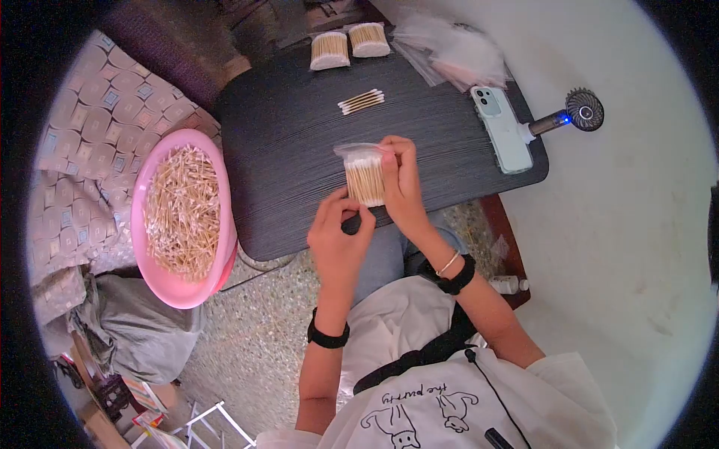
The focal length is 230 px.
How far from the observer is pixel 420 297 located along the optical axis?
1.401ft

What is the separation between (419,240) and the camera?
303 mm

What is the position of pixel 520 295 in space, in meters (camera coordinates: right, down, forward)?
(0.512, 0.205, 0.685)

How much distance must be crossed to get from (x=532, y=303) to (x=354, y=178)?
73.4 centimetres

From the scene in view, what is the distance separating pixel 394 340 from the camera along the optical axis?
1.147 ft

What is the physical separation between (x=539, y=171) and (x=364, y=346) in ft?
1.448

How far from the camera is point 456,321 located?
37.1cm

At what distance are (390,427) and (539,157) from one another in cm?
47.6

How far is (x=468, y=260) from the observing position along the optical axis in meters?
0.314

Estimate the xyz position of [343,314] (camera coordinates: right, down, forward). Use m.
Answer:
(-0.044, 0.103, 0.294)

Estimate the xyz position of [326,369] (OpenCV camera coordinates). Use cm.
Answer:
(-7.5, 19.5, 29.5)

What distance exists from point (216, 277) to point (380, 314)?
285mm

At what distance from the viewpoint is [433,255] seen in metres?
0.308

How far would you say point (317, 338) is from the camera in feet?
0.967

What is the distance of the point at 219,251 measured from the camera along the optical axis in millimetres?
290

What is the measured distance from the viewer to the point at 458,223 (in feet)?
2.706

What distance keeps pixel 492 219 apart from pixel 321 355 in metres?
0.738
